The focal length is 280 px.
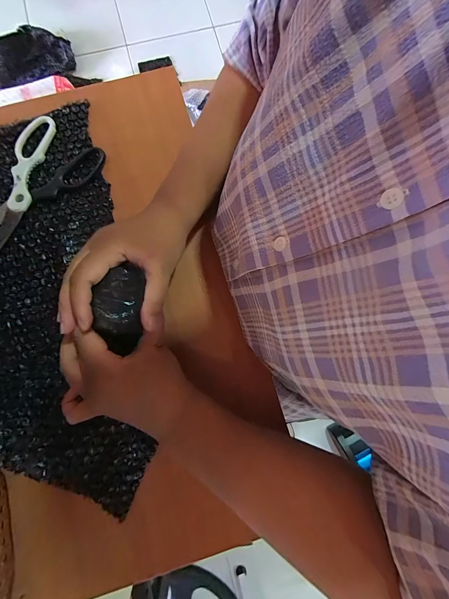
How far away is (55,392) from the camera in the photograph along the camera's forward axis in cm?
31.8

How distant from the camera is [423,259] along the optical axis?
0.474 feet

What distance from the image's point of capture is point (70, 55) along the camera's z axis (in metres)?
0.988

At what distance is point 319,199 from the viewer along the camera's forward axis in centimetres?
18.4

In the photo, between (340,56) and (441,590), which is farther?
(441,590)

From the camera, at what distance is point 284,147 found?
0.182 meters

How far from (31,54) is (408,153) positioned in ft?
5.095

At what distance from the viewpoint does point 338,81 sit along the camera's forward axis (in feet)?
0.492

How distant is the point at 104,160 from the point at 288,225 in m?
0.283

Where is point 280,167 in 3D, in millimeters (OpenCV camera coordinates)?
(40, -98, 190)

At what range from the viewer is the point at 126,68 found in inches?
42.99

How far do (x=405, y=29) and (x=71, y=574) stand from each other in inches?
20.52

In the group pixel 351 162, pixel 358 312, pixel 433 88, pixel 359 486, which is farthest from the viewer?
pixel 359 486

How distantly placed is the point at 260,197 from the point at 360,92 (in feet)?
0.300

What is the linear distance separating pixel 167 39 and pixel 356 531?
159.3 centimetres

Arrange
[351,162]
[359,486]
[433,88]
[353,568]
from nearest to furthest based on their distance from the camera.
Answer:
[433,88], [351,162], [353,568], [359,486]

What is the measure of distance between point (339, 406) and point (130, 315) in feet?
0.602

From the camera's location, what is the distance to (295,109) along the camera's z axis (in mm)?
167

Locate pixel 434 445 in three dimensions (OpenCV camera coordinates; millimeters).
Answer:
(111, 73, 167)

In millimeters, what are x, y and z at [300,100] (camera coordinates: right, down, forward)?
(49, -130, 164)

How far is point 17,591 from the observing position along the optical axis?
1.061 ft

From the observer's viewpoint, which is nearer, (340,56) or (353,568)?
(340,56)

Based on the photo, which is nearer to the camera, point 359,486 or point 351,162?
point 351,162
